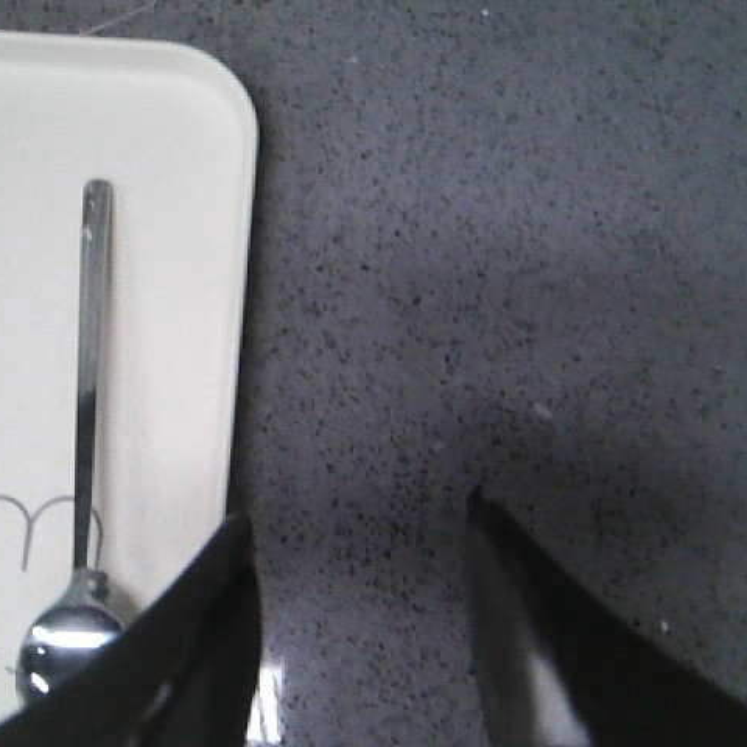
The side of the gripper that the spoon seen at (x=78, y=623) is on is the left.
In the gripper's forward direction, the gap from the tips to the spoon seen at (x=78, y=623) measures 93 mm.
